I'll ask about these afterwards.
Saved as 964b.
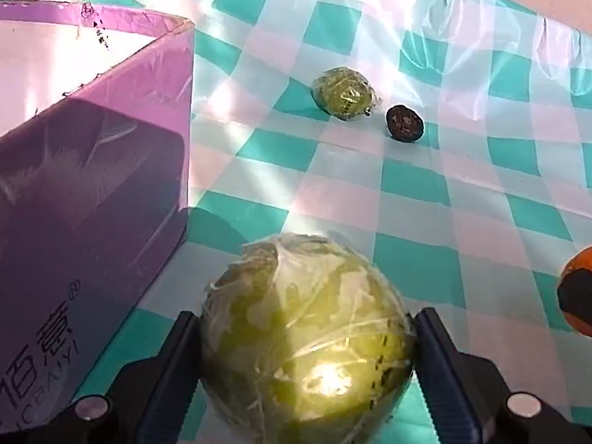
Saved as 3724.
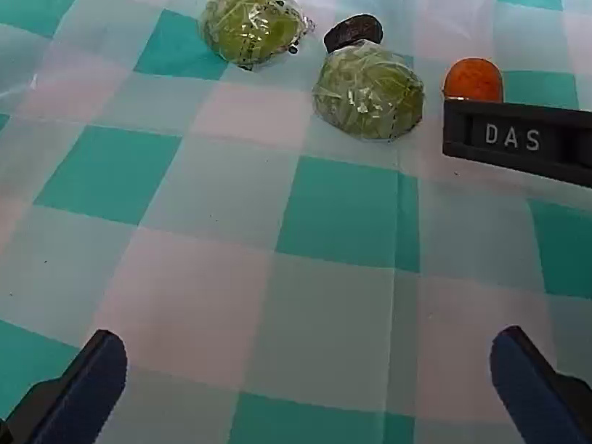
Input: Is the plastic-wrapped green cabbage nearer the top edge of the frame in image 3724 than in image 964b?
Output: yes
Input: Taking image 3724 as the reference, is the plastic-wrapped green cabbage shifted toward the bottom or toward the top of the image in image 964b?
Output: toward the bottom
